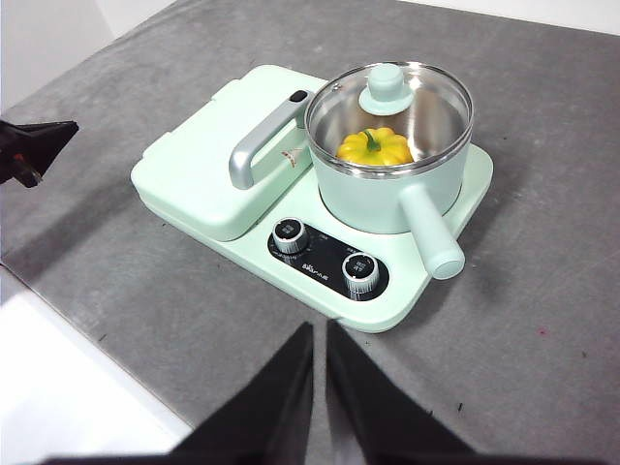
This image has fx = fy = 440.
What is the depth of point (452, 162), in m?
0.385
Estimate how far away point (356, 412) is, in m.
0.077
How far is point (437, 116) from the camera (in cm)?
42.0
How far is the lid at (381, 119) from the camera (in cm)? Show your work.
True size ≈ 15.2 cm
Endpoints: (306, 125), (471, 114)
Size in the image = √((471 - 306)² + (125 - 114)²) = 165 px
Distance = focal length × true size / size in the image = 440 × 15.2 / 165 = 40.5 cm
